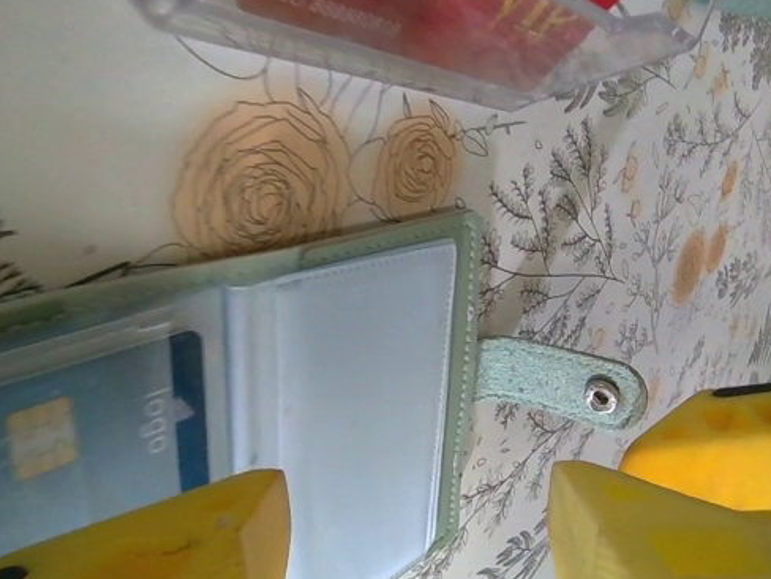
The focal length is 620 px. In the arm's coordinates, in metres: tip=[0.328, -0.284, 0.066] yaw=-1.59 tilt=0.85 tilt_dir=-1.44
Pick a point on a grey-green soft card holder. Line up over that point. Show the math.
Grey-green soft card holder: pixel (348, 367)
Going straight down, the gripper lands at: (262, 403)
Offset right in the picture ≈ 0.023 m
Offset up in the picture ≈ -0.002 m
Picture right, in the arm's axes = (cos(yaw), sin(yaw)) = (cos(-1.59), sin(-1.59)) = (-0.019, -1.000)
Picture up, in the arm's axes = (-sin(yaw), cos(yaw)) = (1.000, -0.019)
Move = offset right × picture right + offset up × picture up = 0.023 × (-0.019, -1.000) + (-0.002) × (1.000, -0.019) = (-0.002, -0.023) m
Goal = tip + move = (0.328, -0.284) + (-0.002, -0.023) = (0.326, -0.307) m
Distance to move = √((-0.002)² + (-0.023)²) = 0.023 m
Lined up before moving (within 0.02 m)? 0.023 ≥ 0.02, so no
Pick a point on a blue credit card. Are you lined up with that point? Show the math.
Blue credit card: pixel (11, 465)
Going straight down, the gripper lands at: (262, 403)
Offset right in the picture ≈ -0.042 m
Offset up in the picture ≈ 0.009 m (measured in the arm's xy plane; from this camera angle, the point appears below the landing spot)
Picture right, in the arm's axes = (cos(yaw), sin(yaw)) = (cos(-1.59), sin(-1.59)) = (-0.019, -1.000)
Picture up, in the arm's axes = (-sin(yaw), cos(yaw)) = (1.000, -0.019)
Move = offset right × picture right + offset up × picture up = -0.042 × (-0.019, -1.000) + 0.009 × (1.000, -0.019) = (0.010, 0.042) m
Goal = tip + move = (0.328, -0.284) + (0.010, 0.042) = (0.338, -0.242) m
Distance to move = √(0.010² + 0.042²) = 0.043 m
Lined up (within 0.02 m)? 0.043 ≥ 0.02, so no
